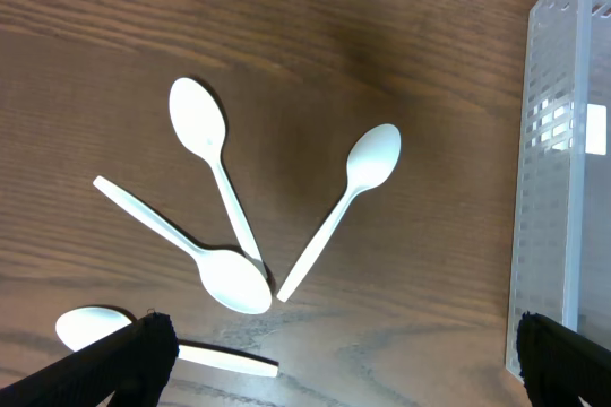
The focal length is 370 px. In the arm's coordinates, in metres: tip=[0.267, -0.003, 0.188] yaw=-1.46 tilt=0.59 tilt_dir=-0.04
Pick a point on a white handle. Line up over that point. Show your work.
White handle: at (125, 199)
Spot straight below the gripper: (315, 276)
Error right in the picture ≈ -0.151 m
Error up in the picture ≈ 0.058 m
Picture right, in the arm's axes = (cos(yaw), sin(yaw)) = (cos(-1.46), sin(-1.46)) = (0.111, -0.994)
Picture up, in the arm's axes = (-sin(yaw), cos(yaw)) = (0.994, 0.111)
Move = error right * picture right + error up * picture up = -0.151 * (0.111, -0.994) + 0.058 * (0.994, 0.111) = (0.041, 0.157) m
Target = tip + move = (0.267, -0.003) + (0.041, 0.157) = (0.308, 0.154) m
Length of the move = sqrt(0.041^2 + 0.157^2) = 0.162 m
Lined up to begin with (within 0.02 m)? 0.162 >= 0.02, so no
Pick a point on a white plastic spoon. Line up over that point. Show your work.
White plastic spoon: at (373, 157)
Spot straight below the gripper: (315, 276)
Error right in the picture ≈ 0.046 m
Error up in the picture ≈ 0.097 m
Picture right, in the arm's axes = (cos(yaw), sin(yaw)) = (cos(-1.46), sin(-1.46)) = (0.111, -0.994)
Picture up, in the arm's axes = (-sin(yaw), cos(yaw)) = (0.994, 0.111)
Move = error right * picture right + error up * picture up = 0.046 * (0.111, -0.994) + 0.097 * (0.994, 0.111) = (0.102, -0.035) m
Target = tip + move = (0.267, -0.003) + (0.102, -0.035) = (0.369, -0.038) m
Length of the move = sqrt(0.102^2 + (-0.035)^2) = 0.108 m
Lined up to begin with (within 0.02 m)? 0.108 >= 0.02, so no
